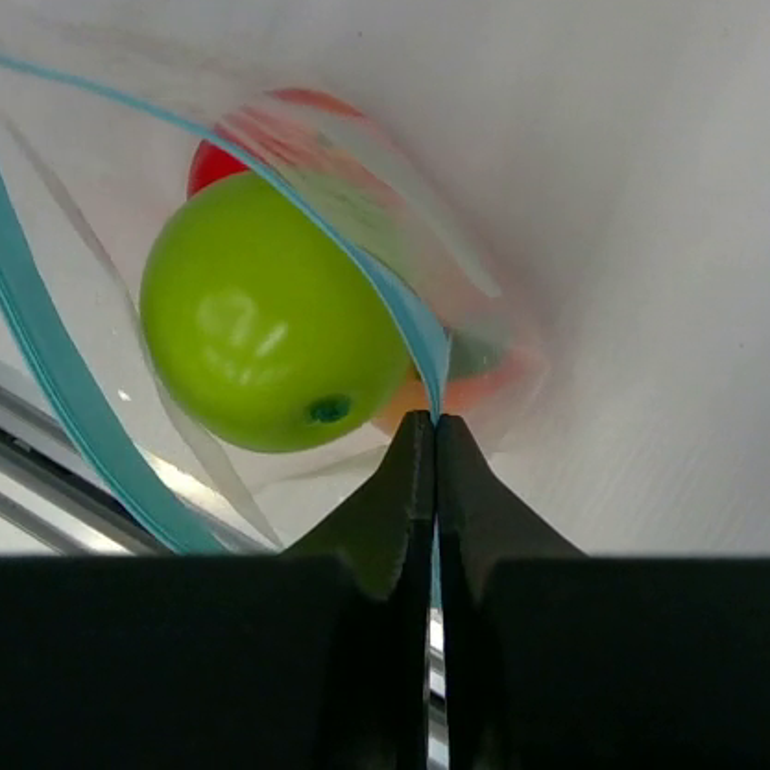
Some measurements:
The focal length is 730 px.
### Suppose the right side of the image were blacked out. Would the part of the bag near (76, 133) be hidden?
No.

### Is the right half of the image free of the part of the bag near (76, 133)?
Yes.

